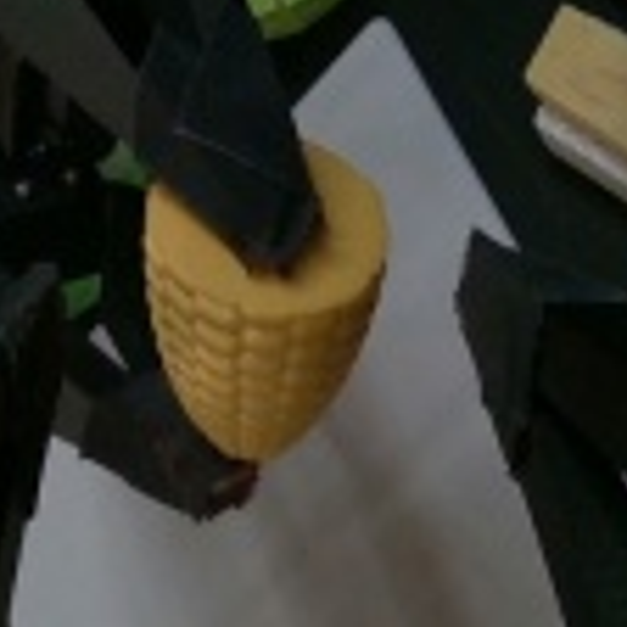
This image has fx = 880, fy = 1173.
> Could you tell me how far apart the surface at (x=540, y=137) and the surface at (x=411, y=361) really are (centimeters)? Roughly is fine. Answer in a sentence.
A straight line from the surface at (x=540, y=137) to the surface at (x=411, y=361) would be 8 centimeters long.
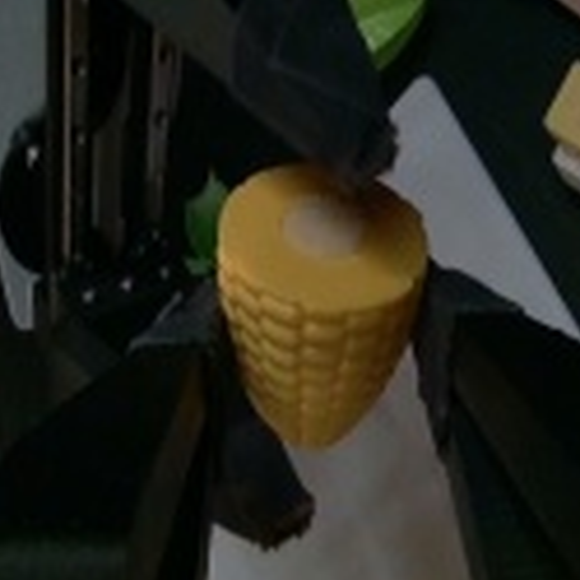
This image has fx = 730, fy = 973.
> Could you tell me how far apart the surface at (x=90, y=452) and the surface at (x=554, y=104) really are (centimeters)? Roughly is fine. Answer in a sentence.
A straight line from the surface at (x=90, y=452) to the surface at (x=554, y=104) would be 28 centimeters long.
